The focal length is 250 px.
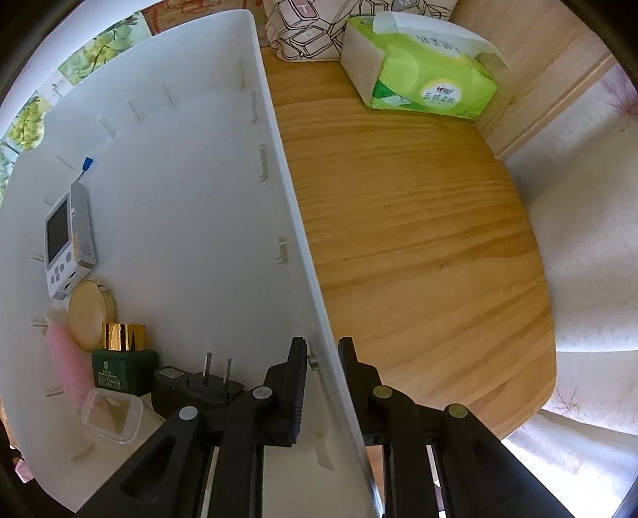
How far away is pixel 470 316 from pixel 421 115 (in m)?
0.26

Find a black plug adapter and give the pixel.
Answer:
(195,389)

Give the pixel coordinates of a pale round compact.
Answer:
(89, 315)

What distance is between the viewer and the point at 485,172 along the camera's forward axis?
25.1cm

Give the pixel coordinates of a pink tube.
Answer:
[67, 359]

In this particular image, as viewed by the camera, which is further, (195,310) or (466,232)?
(466,232)

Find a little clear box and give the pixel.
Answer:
[111, 414]

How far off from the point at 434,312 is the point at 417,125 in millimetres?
227

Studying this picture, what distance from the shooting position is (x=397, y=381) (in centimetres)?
20.3

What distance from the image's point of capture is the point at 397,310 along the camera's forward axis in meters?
0.21

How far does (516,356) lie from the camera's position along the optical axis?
220 millimetres

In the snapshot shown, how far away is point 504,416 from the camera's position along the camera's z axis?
0.690 feet

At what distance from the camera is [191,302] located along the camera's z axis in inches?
6.30

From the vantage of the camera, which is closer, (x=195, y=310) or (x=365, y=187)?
(x=195, y=310)

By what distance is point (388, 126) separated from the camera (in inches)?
9.54

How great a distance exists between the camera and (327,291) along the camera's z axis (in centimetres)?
20.9

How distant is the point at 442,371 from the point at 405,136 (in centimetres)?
26.2

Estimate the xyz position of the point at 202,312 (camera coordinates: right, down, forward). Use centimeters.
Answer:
(-8.6, 2.6, 15.8)

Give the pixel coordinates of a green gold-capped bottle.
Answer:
(121, 365)

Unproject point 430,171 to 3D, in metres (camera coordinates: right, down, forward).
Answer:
(0.120, -0.118, 0.239)

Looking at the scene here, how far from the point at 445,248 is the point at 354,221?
0.10 meters
